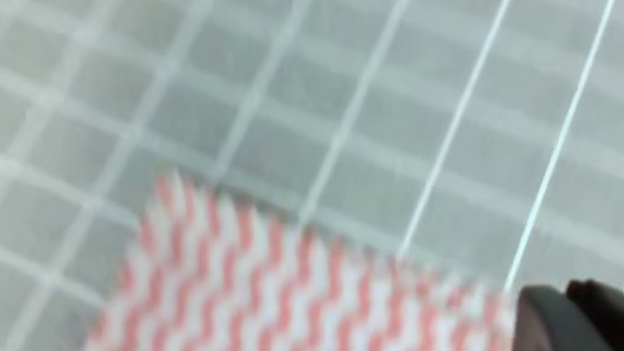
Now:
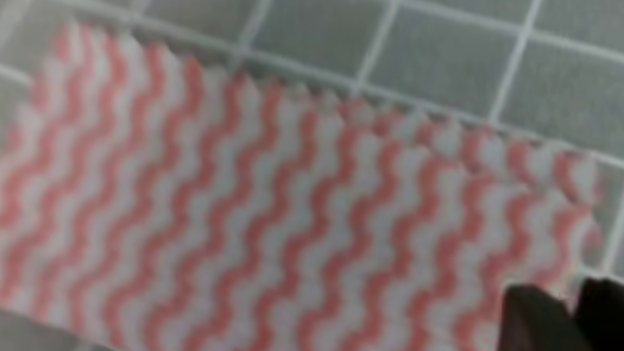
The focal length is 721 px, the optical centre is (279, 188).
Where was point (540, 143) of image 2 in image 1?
hidden
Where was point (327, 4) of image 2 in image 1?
[381, 171]
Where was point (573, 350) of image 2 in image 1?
on the gripper
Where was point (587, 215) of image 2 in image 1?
out of view
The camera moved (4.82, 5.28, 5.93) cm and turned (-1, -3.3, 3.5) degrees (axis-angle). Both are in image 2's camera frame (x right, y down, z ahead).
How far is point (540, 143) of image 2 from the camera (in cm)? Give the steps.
Same point in image 1: hidden, so can't triangulate
Estimated depth ≈ 24.4 cm
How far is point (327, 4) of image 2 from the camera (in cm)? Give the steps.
Same point in image 1: (381, 171)
Lens distortion: small
Without the rotation = (381, 171) rotated by (1, 3.3, -3.5) degrees = (422, 151)
Disparity in y = 151 - 4 = 147 px
Pixels from centre = 151 - 188 = -37 px
Depth = (focal length * move down - pixels from centre * move ahead) / disparity = (721 * 5.28 - (-37) * 5.93) / 147 = (3806.88 - (-219.41)) / 147 = 4026.29 / 147 = 27.4 cm
